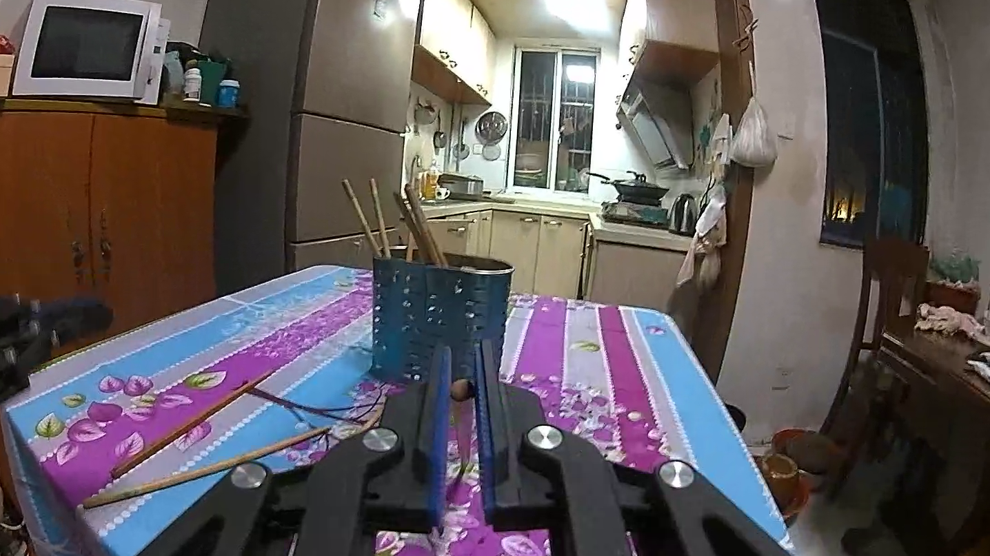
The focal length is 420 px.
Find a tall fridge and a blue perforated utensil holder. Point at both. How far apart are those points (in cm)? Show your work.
Tall fridge: pixel (316, 34), depth ~ 98.1 cm
Blue perforated utensil holder: pixel (454, 305), depth ~ 40.8 cm
Offset across the image ~ 75.2 cm
Depth offset = 98.1 - 40.8 = 57.3 cm
Total distance = sqrt(offset across the image**2 + depth offset**2) = sqrt(75.2**2 + 57.3**2) = 94.5 cm
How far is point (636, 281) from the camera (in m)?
1.729
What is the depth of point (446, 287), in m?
0.407
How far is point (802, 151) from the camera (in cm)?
119.7
